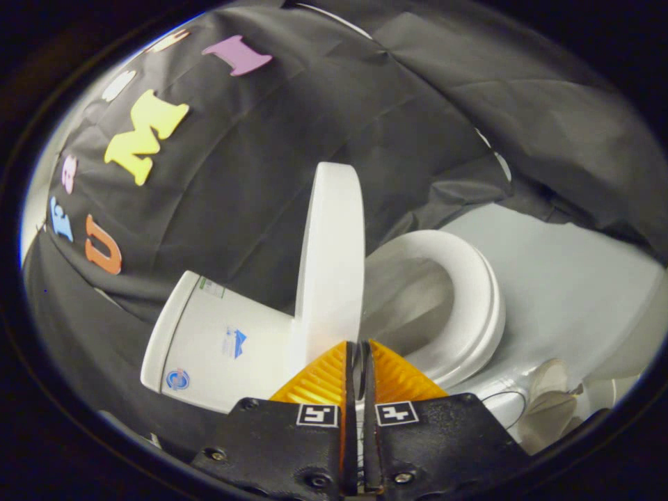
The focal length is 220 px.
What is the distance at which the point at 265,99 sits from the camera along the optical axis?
629 mm

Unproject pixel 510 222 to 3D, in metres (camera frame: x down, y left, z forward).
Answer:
(-0.139, -0.715, 0.700)

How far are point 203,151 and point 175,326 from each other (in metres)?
0.727

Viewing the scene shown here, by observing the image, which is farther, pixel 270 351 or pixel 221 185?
pixel 221 185

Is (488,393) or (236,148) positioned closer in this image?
(488,393)

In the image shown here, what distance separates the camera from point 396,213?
1.074m

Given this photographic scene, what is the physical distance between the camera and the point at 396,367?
100mm

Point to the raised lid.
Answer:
(330, 257)

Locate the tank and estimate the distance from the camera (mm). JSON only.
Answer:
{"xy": [211, 341], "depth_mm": 412}

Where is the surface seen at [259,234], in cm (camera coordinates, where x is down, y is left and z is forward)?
(-8.2, 34.0, 98.6)

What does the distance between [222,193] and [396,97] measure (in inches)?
32.68

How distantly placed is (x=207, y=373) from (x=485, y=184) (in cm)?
128.2

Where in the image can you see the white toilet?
(454, 313)

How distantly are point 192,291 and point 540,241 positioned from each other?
111.0 centimetres

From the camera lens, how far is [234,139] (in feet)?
2.306

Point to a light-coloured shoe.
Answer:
(548,403)

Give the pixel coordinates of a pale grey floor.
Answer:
[573,278]

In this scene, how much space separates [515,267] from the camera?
0.574m

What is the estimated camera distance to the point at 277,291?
3.979 feet

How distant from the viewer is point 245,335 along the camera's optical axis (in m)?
0.493

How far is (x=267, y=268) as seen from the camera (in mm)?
1102

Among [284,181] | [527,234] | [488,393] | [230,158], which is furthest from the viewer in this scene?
[284,181]
